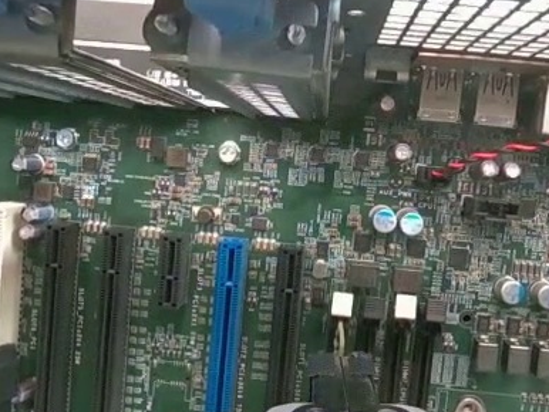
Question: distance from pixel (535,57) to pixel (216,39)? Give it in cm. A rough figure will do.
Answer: 10

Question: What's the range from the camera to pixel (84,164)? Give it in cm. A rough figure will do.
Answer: 20

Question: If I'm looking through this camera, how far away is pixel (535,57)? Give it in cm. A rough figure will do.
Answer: 15

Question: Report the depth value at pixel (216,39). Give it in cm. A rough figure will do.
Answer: 9

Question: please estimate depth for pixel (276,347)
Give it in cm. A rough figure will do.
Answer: 20

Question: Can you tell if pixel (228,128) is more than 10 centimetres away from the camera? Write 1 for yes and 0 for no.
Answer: 1

